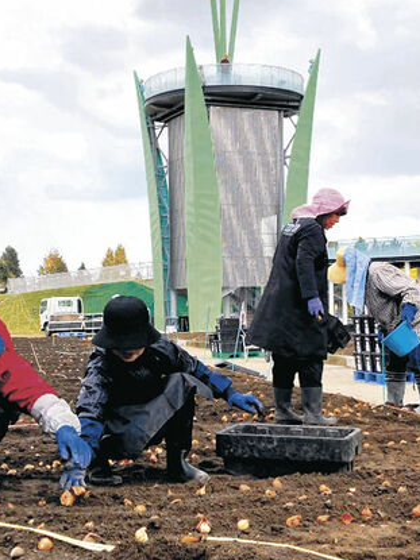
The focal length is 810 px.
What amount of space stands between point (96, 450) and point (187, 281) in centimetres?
3102

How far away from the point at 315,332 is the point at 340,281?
6.29 ft

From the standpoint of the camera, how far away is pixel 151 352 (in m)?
4.13

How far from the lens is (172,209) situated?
36990 mm

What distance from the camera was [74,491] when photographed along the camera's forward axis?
3.64m

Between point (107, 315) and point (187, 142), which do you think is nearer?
point (107, 315)

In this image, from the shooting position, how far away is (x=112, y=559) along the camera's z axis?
281 centimetres

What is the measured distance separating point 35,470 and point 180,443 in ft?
3.06

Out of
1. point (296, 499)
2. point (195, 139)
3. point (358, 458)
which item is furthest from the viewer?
point (195, 139)

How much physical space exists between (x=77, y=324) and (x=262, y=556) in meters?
28.5

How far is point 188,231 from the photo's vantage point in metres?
33.8

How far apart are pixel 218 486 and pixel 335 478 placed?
60 centimetres

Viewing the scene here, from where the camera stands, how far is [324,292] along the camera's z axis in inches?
270

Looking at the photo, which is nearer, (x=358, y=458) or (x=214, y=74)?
(x=358, y=458)

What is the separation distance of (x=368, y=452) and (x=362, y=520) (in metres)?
1.76

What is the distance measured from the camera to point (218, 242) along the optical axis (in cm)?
3372

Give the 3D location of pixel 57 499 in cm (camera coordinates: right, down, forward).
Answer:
(-70, 101, 371)

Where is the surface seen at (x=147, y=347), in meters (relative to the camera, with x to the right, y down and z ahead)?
(-0.31, 0.34, 4.10)

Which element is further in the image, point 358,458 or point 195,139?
point 195,139

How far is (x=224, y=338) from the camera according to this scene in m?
18.7

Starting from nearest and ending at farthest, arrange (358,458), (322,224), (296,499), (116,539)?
(116,539), (296,499), (358,458), (322,224)

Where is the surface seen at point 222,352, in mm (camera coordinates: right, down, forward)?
(279, 1706, 19112)

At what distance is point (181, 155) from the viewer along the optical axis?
116 feet
